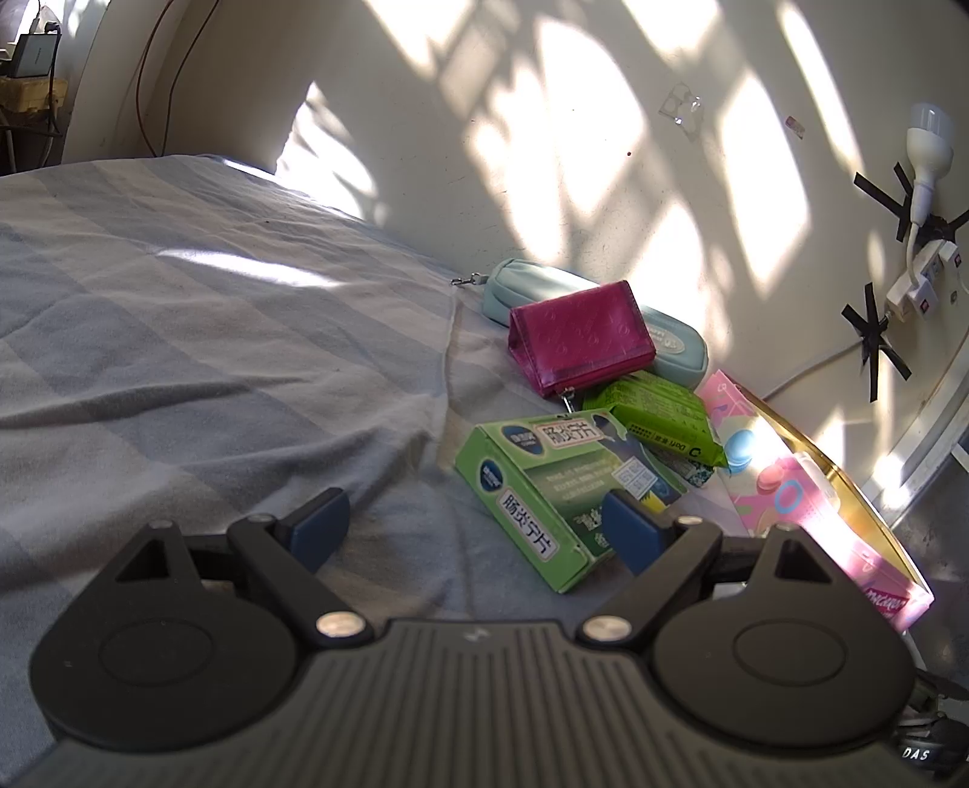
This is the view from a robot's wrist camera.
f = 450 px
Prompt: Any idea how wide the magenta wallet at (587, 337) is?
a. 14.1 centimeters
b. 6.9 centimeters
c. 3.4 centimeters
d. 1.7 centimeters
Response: b

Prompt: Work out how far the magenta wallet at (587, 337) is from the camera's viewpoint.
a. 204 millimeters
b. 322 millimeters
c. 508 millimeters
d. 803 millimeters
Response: b

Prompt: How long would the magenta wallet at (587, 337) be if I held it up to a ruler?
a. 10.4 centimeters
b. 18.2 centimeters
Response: a

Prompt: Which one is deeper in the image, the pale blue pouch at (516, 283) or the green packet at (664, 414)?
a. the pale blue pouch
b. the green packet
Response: a

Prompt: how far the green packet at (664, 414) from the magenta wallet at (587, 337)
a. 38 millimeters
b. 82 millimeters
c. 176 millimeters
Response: b

